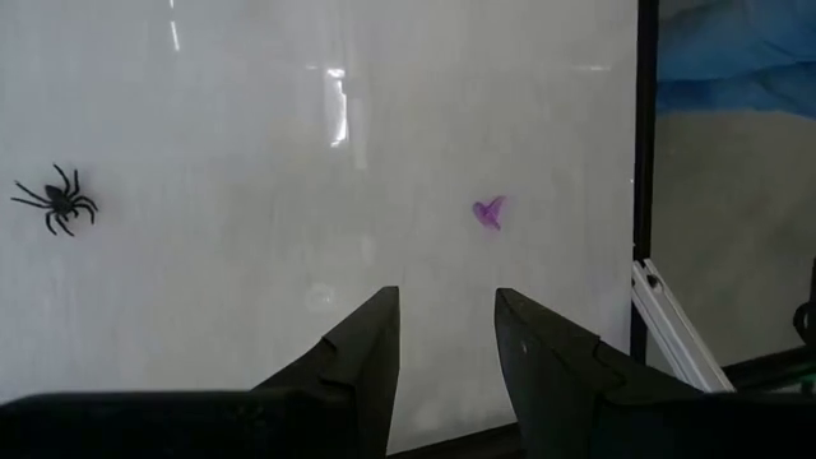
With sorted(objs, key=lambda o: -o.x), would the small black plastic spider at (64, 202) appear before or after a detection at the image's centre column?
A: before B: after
B
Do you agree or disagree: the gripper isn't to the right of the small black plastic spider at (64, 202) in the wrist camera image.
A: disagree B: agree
A
